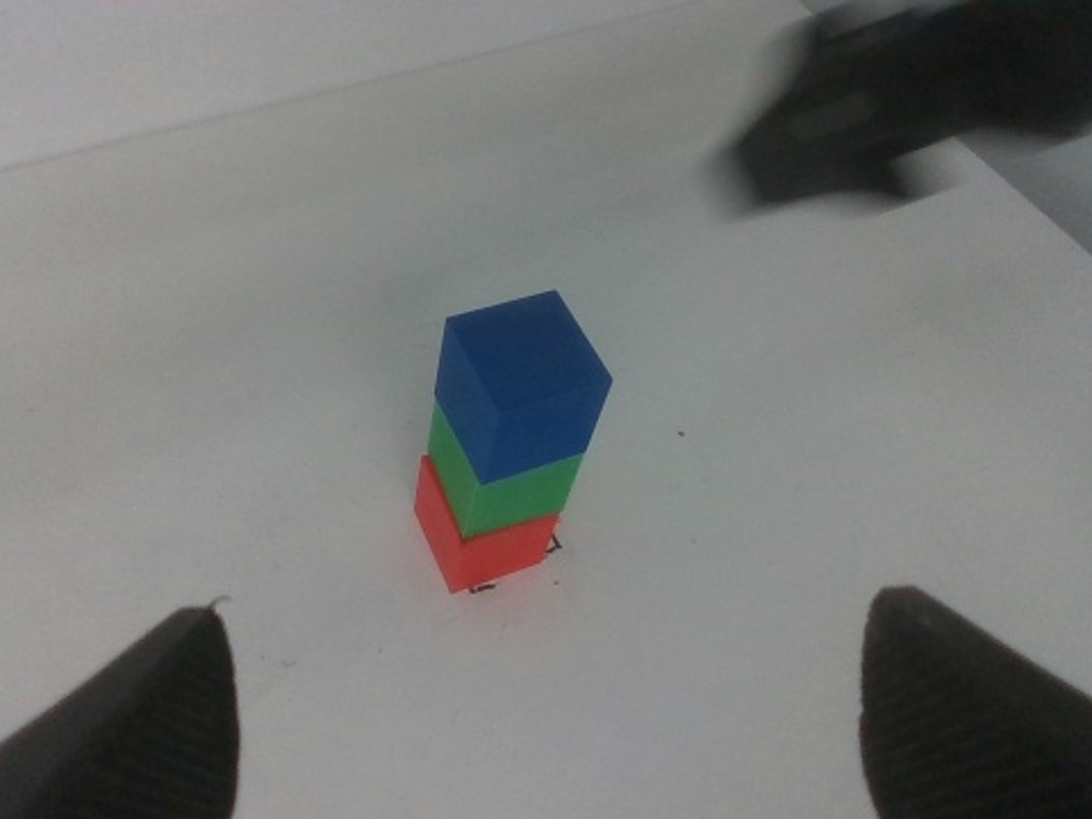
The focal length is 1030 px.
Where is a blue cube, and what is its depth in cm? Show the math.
Location: (524, 390)
Endpoints: (495, 304), (548, 462)
Apparent span = √((548 - 495)² + (462 - 304)²) = 167 px
Real span ≈ 6.7 cm
Distance = focal length × real span / apparent span = 1030 × 6.7 / 167 = 41.3 cm
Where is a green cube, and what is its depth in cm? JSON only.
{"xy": [499, 490], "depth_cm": 42.3}
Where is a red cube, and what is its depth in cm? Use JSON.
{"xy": [481, 542], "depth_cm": 45.5}
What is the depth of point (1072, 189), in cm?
83.4
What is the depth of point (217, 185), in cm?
62.5
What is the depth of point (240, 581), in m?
0.48
